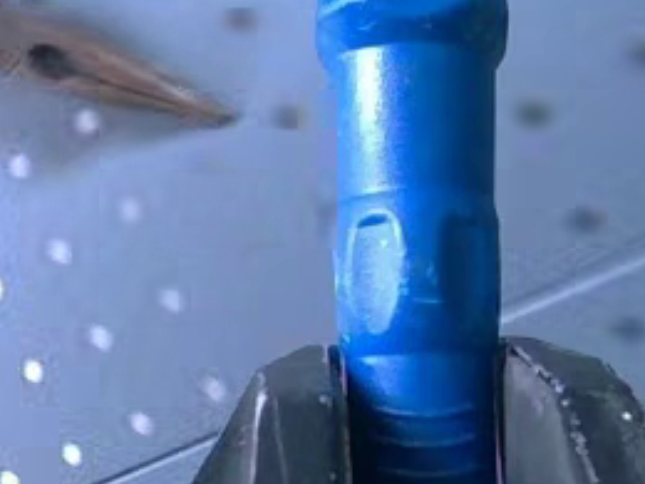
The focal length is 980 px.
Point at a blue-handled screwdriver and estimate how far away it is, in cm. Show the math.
Position in the image: (410, 115)
Endpoints: (339, 314), (498, 313)
Size in pixels = √((498 − 339)² + (314 − 313)²) = 159 px
Real size ≈ 1.6 cm
Depth = focal length × real size ÷ size in pixels = 980 × 1.6 ÷ 159 = 9.9 cm
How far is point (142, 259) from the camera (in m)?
0.240
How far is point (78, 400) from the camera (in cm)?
25.7
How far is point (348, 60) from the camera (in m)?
0.102
